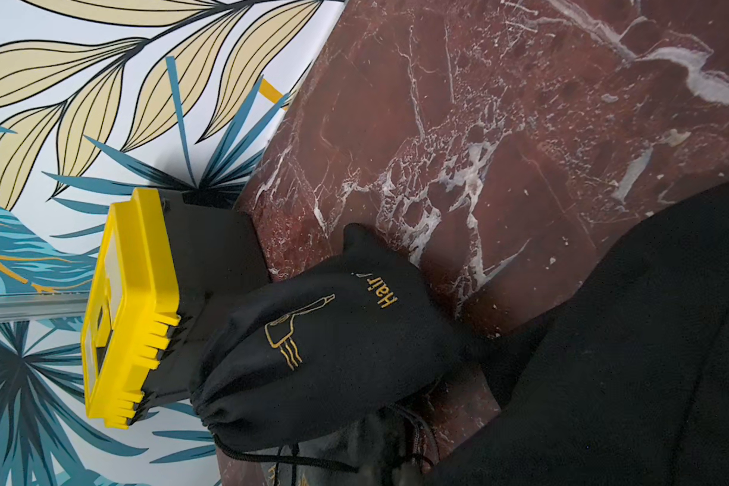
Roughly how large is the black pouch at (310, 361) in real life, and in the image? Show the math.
Real size ≈ 19.7 cm
Endpoints: (211, 431), (424, 282)
Size in pixels = √((424 − 211)² + (431 − 282)²) = 260 px
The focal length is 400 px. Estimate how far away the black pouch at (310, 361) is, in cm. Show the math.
Distance from the camera = focal length × real size ÷ size in pixels = 400 × 19.7 ÷ 260 = 30.3 cm
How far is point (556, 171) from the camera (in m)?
0.281
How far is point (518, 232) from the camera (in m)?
0.302
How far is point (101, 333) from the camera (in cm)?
55.7
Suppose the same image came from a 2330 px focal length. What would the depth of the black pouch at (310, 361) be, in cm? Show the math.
Distance from the camera = focal length × real size ÷ size in pixels = 2330 × 19.7 ÷ 260 = 176.5 cm
